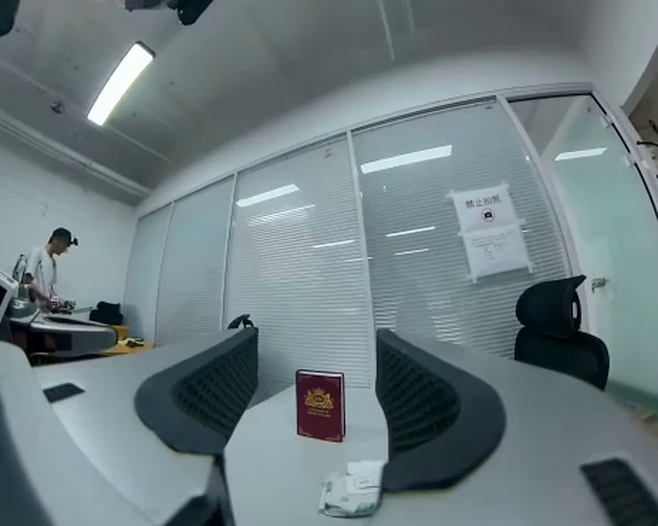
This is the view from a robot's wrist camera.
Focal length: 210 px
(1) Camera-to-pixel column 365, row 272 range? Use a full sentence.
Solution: Pixel column 365, row 272 sits 3.8 feet from the camera.
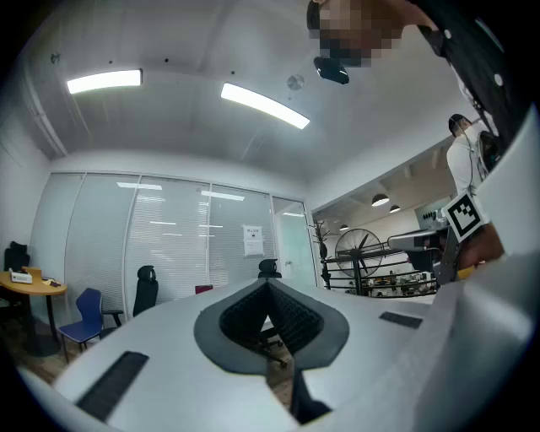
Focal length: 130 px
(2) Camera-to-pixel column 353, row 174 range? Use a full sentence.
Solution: Pixel column 353, row 174 sits 6.8 feet from the camera.
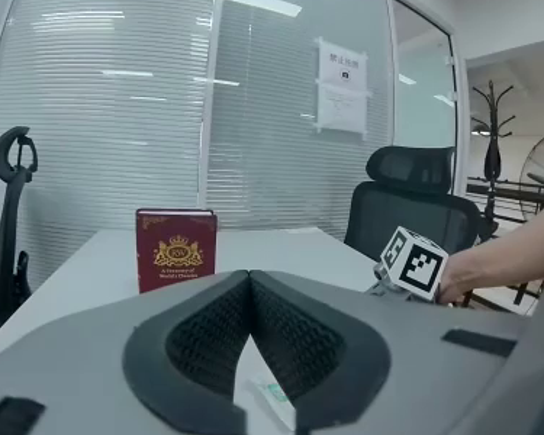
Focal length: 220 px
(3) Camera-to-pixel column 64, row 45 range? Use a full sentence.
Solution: Pixel column 64, row 45 sits 1.6 feet from the camera.
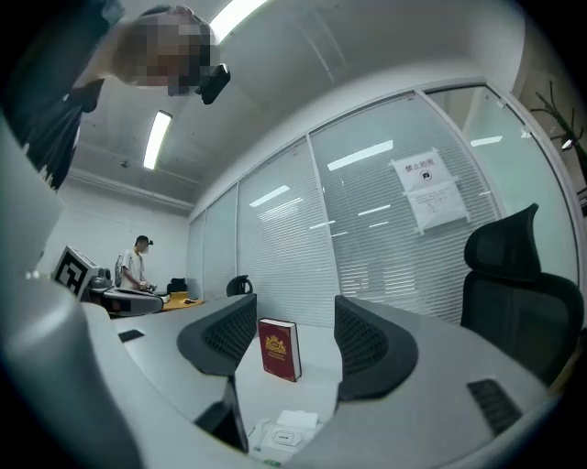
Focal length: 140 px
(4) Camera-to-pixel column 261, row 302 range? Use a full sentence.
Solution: Pixel column 261, row 302 sits 3.8 feet from the camera.
